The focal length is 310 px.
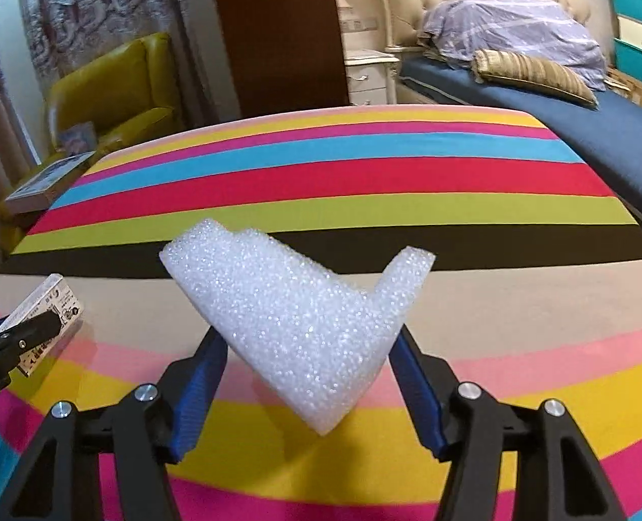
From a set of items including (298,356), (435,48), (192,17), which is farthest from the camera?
(435,48)

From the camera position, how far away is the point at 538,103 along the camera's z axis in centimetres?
74.9

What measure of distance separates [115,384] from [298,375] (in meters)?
0.132

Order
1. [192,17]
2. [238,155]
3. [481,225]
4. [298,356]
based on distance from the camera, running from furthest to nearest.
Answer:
[192,17] > [238,155] > [481,225] > [298,356]

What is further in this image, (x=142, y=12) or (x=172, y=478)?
(x=142, y=12)

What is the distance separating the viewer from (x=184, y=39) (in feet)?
3.911

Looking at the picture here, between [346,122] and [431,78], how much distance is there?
1.233 m

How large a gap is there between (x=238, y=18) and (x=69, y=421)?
720mm

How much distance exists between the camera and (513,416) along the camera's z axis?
0.068 meters

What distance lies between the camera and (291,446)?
114mm

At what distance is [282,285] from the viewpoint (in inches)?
3.72

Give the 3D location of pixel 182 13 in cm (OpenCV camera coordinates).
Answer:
(-68.6, -124.7, 109.6)

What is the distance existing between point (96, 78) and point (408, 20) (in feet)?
5.464

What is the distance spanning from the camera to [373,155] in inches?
10.98

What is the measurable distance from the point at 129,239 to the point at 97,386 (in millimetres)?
146

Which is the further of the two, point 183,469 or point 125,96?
point 125,96

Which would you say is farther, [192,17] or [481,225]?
[192,17]

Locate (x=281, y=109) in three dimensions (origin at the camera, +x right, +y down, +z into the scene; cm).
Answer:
(-8.8, -34.8, 66.0)

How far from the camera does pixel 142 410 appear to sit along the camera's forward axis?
0.062m

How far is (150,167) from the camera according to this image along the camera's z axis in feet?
1.182

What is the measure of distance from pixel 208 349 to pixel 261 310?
0.078 feet

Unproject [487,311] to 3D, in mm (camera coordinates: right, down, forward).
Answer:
(87, 27, 146)

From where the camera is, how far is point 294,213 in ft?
0.751
